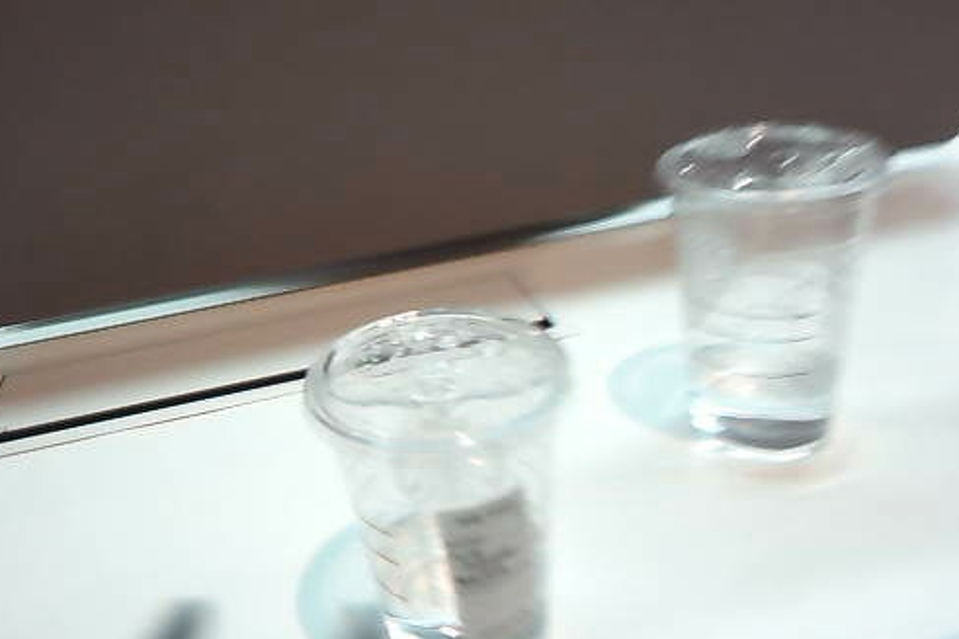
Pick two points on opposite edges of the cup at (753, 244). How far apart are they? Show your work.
True span: about 16.1 cm
Edge pixels: (712, 435), (780, 124)
Span in the image = sqrt((780 - 712)^2 + (435 - 124)^2) = 318 px
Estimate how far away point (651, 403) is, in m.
0.51
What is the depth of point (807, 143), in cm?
43.5
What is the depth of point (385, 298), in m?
0.69
